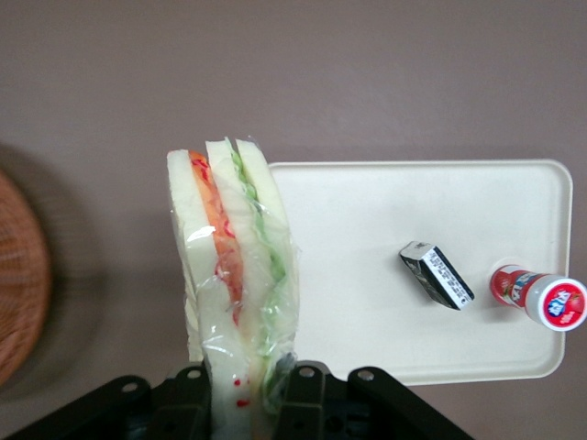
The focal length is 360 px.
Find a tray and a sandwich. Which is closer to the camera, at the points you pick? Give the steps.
Tray: at (492, 214), depth ≈ 42.7 cm
Sandwich: at (239, 265), depth ≈ 13.3 cm
Comparison: 13.3 < 42.7
Closer: sandwich
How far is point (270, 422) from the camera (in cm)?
11.5
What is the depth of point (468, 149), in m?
0.419
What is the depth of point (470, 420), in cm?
44.9
